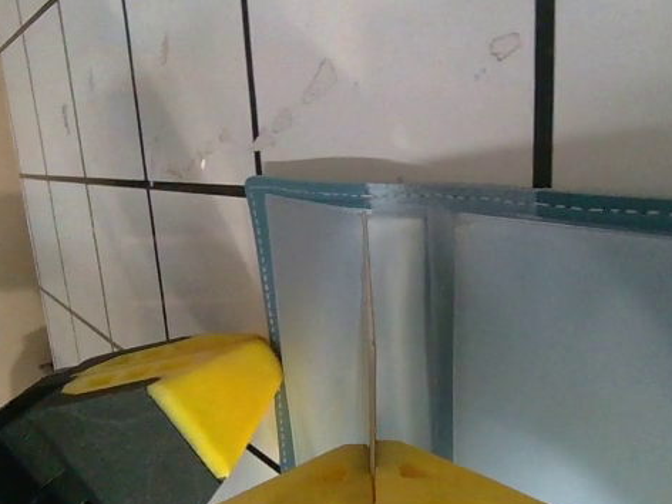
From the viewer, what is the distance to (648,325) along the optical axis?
0.266 feet

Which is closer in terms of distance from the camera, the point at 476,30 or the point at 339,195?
the point at 476,30

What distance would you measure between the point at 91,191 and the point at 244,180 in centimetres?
17.9

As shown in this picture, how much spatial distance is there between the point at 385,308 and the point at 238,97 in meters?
0.089

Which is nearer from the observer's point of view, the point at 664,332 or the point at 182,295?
the point at 664,332

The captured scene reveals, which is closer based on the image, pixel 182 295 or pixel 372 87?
pixel 372 87

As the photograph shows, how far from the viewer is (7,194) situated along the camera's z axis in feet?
1.849

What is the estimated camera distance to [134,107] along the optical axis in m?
0.251

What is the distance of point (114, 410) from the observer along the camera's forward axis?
0.505 ft

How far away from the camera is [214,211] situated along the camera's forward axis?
8.15 inches

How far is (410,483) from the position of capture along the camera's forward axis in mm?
74

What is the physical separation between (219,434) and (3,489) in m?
0.060

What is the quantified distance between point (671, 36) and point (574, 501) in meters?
0.077

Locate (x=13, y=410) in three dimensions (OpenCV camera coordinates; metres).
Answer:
(-0.098, 0.048, 0.172)

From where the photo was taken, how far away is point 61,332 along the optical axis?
47.7cm

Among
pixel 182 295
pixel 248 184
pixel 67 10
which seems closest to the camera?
pixel 248 184

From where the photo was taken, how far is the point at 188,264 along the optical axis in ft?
0.771

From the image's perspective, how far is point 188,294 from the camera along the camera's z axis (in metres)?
0.241

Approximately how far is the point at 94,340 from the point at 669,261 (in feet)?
1.255

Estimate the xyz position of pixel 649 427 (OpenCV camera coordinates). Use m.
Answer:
(0.048, 0.027, 0.082)

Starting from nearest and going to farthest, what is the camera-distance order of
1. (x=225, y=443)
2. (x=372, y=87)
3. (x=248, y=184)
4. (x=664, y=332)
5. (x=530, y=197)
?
(x=664, y=332), (x=530, y=197), (x=372, y=87), (x=225, y=443), (x=248, y=184)

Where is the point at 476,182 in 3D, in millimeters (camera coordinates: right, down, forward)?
(28, -14, 111)
